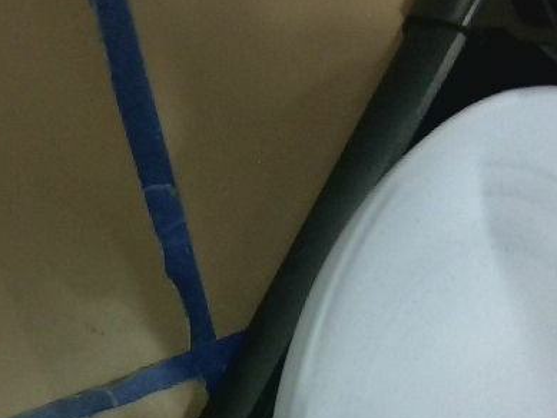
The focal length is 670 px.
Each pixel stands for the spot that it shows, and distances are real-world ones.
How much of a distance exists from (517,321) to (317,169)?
0.079 metres

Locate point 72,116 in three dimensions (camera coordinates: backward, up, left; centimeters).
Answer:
(-18.5, 2.6, 5.8)

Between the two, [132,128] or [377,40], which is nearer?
[132,128]

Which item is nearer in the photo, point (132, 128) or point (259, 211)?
point (132, 128)

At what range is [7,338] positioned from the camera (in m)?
0.195

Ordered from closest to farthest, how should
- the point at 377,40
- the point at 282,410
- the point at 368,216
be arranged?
the point at 282,410, the point at 368,216, the point at 377,40

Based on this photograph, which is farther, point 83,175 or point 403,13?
point 403,13

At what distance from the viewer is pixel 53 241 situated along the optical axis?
7.58 inches

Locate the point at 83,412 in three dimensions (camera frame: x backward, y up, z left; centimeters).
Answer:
(-21.1, -6.6, 6.3)

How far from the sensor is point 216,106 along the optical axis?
20.1 cm

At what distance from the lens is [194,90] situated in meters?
0.197

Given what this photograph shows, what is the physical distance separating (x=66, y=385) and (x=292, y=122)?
110 mm

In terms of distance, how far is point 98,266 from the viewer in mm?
200

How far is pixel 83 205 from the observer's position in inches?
7.61

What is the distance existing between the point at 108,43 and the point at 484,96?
0.117m

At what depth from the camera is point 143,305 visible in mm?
211

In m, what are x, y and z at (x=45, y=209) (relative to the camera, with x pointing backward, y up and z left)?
(-0.189, 0.000, 0.067)

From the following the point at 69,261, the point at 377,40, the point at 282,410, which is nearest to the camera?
the point at 282,410

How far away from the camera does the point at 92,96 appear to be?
18.6 cm

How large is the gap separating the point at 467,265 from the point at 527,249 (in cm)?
2.4

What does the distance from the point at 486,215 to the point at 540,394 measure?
0.215 ft

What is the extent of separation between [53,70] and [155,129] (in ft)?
0.108

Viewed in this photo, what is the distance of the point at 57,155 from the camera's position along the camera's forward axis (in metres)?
0.186
